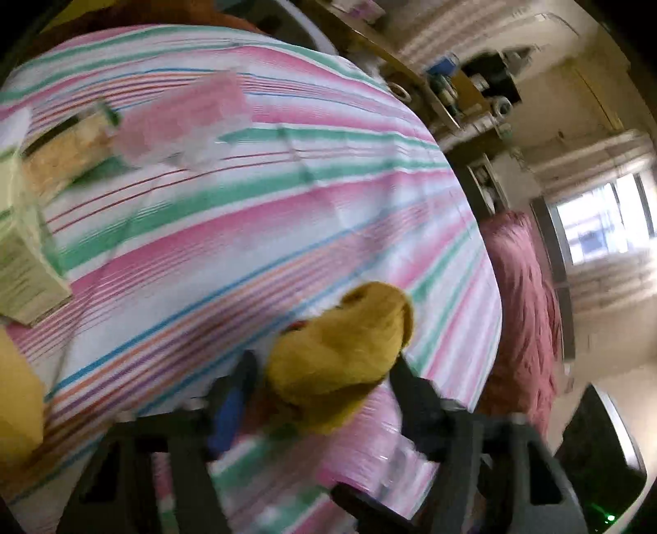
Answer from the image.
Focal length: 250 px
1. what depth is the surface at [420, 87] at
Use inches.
Approx. 40.8 inches.
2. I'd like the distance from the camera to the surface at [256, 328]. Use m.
Approx. 0.126 metres.
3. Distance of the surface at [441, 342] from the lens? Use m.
Approx. 0.235 metres.
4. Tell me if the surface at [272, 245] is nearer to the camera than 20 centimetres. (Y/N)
Y.
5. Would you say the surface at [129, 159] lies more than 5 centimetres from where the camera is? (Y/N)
Y.
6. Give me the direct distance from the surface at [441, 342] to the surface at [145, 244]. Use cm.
Approx. 26.0 centimetres.
